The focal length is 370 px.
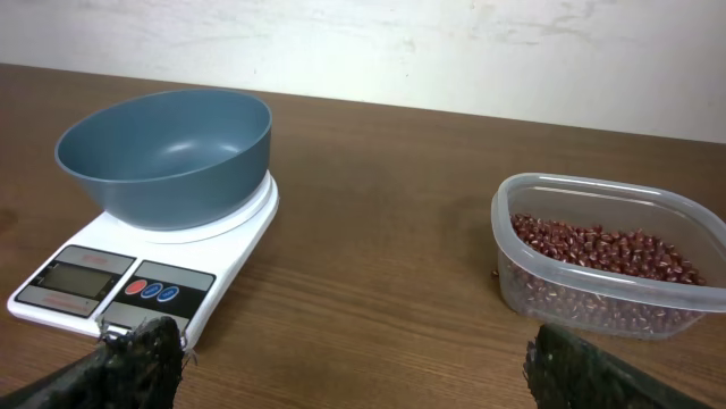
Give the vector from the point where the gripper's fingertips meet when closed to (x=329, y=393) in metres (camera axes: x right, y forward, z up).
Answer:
(-0.019, 0.145, -0.089)

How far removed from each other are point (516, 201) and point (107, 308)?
1.086 ft

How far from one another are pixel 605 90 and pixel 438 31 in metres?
0.255

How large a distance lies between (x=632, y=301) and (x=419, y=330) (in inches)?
5.44

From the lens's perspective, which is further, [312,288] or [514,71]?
[514,71]

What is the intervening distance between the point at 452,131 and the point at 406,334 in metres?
0.355

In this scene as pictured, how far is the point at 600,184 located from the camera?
0.303 metres

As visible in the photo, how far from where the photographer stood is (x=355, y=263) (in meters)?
0.332

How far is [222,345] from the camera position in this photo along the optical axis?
26.5cm

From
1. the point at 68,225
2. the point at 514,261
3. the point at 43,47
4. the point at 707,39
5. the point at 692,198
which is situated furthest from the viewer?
the point at 43,47

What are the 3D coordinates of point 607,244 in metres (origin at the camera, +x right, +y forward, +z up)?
(0.200, 0.294, -0.033)

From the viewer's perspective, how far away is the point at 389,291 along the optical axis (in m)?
0.306

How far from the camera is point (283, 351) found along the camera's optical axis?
0.860 ft

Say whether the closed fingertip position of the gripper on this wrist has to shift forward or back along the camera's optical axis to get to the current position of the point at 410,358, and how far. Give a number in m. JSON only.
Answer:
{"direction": "forward", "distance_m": 0.165}

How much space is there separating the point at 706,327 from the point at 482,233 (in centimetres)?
18.0

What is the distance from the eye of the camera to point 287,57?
0.611 metres

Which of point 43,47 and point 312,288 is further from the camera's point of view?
point 43,47

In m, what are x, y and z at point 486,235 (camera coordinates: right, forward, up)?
(0.124, 0.363, -0.031)

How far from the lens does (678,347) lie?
0.268 metres

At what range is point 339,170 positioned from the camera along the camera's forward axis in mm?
452

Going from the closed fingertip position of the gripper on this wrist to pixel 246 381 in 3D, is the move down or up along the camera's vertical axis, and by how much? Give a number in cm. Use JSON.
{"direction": "down", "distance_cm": 8.3}

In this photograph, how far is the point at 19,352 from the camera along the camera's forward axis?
25.8 centimetres

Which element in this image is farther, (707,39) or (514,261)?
(707,39)

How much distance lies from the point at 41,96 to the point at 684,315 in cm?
89.0

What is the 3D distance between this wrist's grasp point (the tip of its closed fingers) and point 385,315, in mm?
201

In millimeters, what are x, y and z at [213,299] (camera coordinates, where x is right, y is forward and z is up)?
(-109, 275, -71)

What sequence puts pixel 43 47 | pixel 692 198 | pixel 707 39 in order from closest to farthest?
pixel 692 198
pixel 707 39
pixel 43 47
